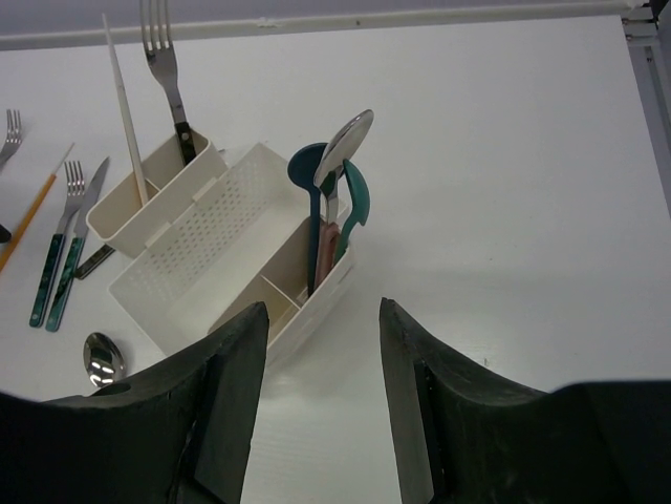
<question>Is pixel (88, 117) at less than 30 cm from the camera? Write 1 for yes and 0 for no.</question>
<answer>0</answer>
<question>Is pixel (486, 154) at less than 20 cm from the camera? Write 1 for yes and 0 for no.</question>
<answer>0</answer>
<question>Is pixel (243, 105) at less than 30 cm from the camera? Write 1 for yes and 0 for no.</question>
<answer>0</answer>
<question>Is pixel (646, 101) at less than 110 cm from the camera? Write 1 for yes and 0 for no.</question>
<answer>1</answer>
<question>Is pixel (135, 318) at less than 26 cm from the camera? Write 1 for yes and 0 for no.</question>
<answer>0</answer>
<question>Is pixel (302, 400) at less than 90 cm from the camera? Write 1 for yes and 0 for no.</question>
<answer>1</answer>
